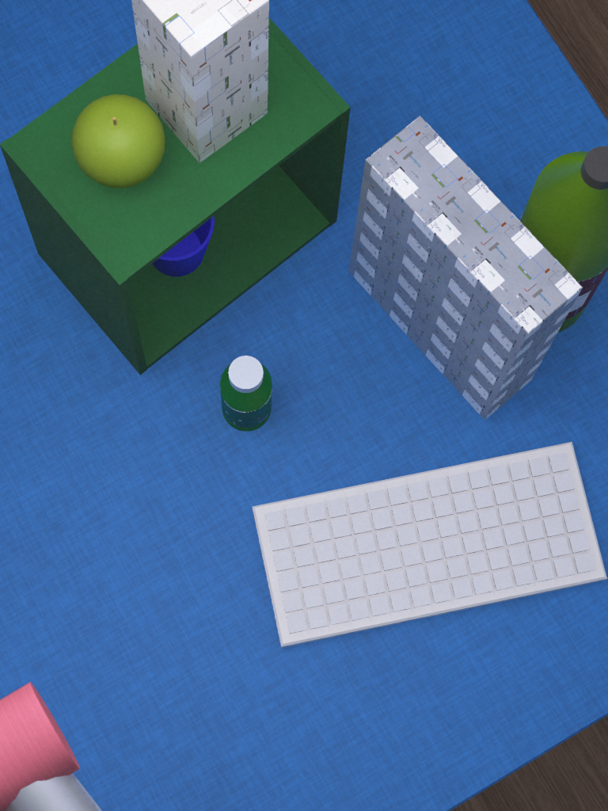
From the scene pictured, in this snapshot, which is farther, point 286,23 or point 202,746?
point 286,23

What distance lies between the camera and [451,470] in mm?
1631

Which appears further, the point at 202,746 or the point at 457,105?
the point at 457,105

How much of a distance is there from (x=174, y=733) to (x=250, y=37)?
0.631 m

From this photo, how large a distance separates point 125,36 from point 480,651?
2.259 feet

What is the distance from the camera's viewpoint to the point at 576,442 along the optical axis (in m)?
1.656

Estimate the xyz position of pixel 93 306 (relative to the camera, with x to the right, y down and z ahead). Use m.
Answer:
(-0.192, -0.090, 1.618)

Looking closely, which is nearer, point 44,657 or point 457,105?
point 44,657

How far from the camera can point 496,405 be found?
1.634 m

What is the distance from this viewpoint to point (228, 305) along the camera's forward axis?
5.511 ft

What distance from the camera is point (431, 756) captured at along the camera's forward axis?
157.9 cm

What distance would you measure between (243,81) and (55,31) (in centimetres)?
45.7

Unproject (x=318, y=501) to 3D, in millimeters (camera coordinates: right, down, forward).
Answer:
(13, 87, 1621)

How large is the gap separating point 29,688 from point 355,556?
0.611 meters

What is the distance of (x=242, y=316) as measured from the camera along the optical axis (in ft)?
5.507

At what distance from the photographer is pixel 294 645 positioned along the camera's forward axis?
5.240ft

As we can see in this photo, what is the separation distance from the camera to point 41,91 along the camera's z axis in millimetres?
1732
